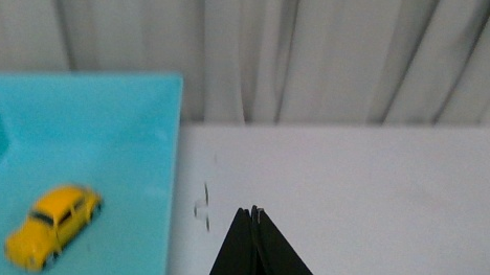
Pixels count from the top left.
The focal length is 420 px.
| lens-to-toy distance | 15.7 inches. |
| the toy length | 3.7 inches. |
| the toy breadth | 1.8 inches. |
